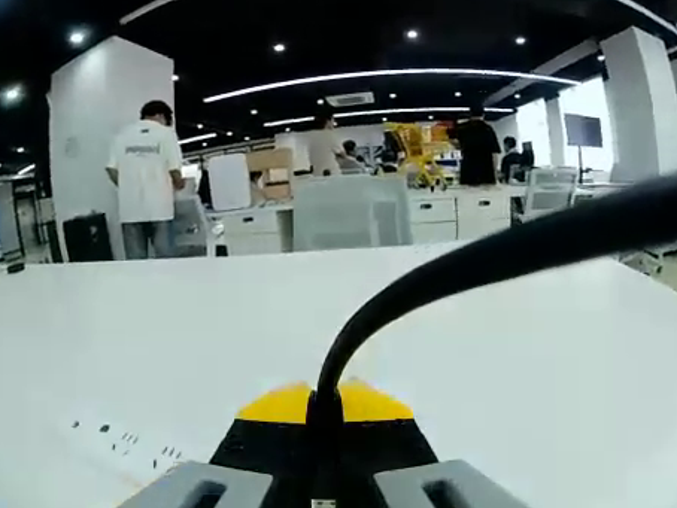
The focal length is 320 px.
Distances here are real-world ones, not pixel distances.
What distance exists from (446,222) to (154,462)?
2028 mm

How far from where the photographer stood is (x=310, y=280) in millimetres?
545

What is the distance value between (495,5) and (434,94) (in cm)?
241.5

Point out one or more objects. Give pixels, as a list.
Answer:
- data cable (468, 265)

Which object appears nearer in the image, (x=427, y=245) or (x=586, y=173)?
(x=427, y=245)

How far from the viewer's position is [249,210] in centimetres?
204.9

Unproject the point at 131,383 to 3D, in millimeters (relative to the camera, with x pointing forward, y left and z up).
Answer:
(247, 204, -135)

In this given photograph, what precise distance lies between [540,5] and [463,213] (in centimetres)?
296.4

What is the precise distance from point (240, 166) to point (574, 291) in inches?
81.99

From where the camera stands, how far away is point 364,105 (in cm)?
492.5

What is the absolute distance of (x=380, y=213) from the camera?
1177 mm

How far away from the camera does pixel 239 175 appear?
2.065m

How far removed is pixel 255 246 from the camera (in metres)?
2.113

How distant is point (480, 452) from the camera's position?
0.162 metres

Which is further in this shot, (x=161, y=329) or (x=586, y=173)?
(x=586, y=173)

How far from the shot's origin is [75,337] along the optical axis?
1.073 ft

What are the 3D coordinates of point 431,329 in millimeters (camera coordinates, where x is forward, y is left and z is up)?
(337, -105, -86)

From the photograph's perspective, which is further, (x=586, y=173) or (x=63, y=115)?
(x=586, y=173)
